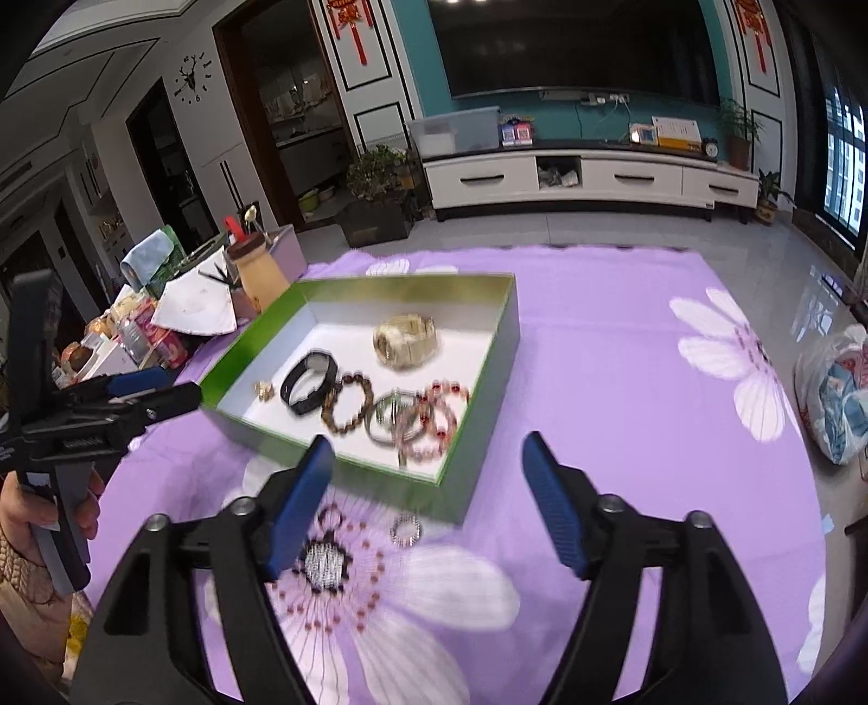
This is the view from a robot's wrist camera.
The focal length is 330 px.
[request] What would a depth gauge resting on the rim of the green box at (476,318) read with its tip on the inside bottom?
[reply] ~7.3 cm
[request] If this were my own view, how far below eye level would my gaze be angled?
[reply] ~41°
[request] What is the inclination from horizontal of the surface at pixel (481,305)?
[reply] ~87°
